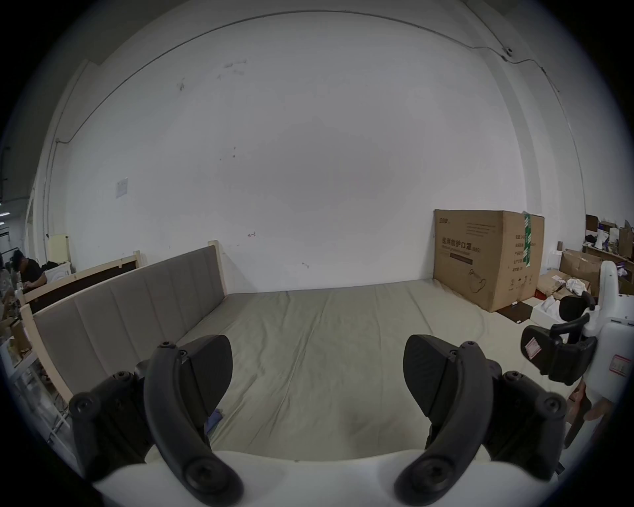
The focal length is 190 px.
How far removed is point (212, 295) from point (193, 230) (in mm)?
510

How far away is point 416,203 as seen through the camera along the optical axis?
1.12 m

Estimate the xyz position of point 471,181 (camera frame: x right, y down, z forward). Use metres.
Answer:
(1.192, -0.566, 1.062)

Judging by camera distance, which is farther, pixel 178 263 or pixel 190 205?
pixel 190 205

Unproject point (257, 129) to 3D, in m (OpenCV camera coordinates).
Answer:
(-0.398, -0.824, 1.023)

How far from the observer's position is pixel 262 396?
40.7 centimetres

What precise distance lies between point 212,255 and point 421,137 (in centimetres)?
161.9

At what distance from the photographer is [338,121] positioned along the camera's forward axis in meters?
1.02

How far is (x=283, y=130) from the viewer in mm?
1029

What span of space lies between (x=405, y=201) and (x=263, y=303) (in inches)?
43.06

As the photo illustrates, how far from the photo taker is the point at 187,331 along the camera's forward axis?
0.71 metres

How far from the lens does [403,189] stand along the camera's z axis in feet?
3.63

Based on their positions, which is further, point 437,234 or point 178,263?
point 437,234

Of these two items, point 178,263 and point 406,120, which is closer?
point 178,263

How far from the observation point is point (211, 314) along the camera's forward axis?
0.90 m

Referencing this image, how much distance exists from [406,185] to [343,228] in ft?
1.70

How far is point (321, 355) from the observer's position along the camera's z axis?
57.8cm
